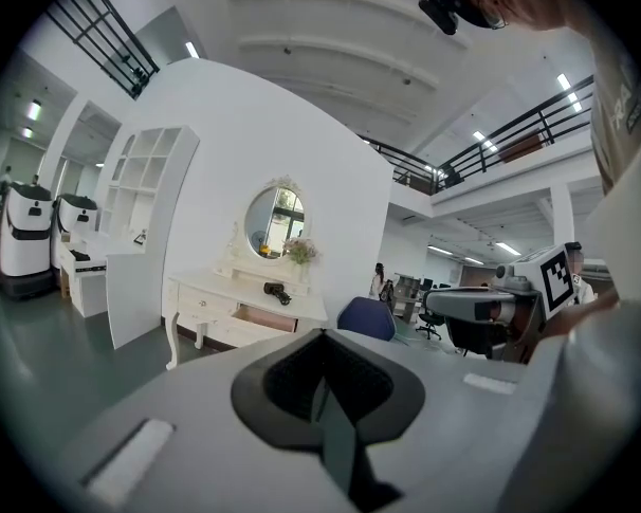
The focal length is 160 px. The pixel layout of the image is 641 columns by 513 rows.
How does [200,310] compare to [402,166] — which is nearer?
[200,310]

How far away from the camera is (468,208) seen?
2087 mm

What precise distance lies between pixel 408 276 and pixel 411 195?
7.562ft

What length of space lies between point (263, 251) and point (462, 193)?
3.235 meters

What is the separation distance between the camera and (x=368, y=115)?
3.589m

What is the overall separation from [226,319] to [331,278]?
804 millimetres

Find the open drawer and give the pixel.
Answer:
(259,324)

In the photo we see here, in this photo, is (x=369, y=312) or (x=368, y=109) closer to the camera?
(x=369, y=312)

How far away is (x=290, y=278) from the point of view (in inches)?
44.12

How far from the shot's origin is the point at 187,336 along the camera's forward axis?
1.154m

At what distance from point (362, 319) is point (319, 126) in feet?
5.429

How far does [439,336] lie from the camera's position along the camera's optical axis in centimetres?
314.5

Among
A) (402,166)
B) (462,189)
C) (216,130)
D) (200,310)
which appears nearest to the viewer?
(200,310)

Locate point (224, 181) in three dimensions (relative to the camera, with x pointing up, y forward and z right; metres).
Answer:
(0.612, 1.121, -0.782)

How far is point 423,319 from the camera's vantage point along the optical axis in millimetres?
3549

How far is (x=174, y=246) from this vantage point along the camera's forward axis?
1105 millimetres

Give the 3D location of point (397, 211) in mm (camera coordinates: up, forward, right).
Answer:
(1005, 3248, 1690)

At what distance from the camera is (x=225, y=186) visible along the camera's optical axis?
1124 mm
